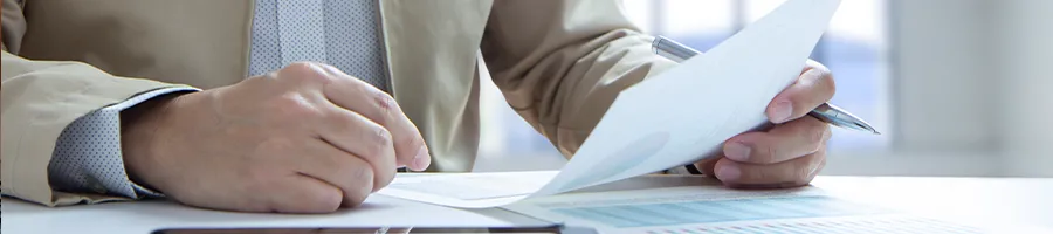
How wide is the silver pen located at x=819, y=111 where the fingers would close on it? 0.9 centimetres or so.
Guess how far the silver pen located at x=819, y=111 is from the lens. 81.0 centimetres from the camera.
